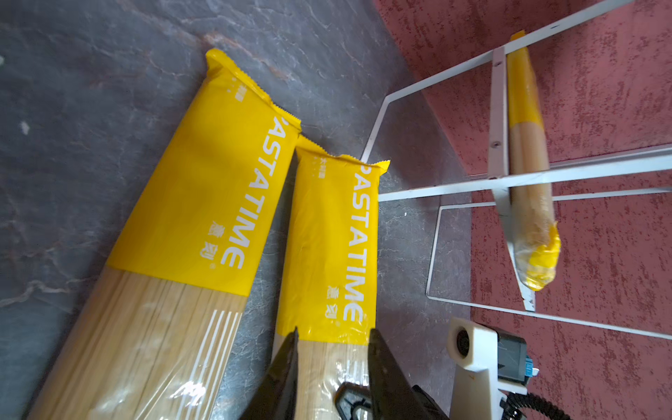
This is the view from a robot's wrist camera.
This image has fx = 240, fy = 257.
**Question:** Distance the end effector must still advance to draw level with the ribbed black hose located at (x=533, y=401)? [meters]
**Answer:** Roughly 0.034 meters

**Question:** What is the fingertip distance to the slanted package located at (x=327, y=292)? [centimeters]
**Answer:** Roughly 9.6 centimeters

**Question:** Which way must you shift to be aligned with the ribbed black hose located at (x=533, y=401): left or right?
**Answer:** Right

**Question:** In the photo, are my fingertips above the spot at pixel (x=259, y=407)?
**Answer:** Yes

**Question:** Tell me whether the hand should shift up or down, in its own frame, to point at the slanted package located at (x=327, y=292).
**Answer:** Down

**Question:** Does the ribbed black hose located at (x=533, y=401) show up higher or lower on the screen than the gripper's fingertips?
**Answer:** Lower

